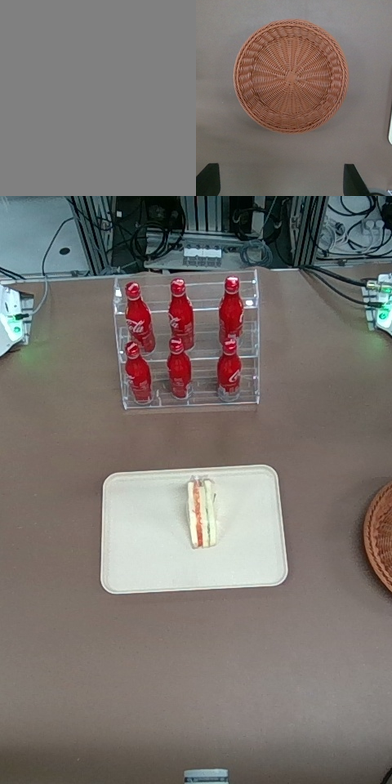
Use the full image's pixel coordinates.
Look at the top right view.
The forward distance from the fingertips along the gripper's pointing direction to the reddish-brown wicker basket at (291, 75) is 42.7 centimetres.
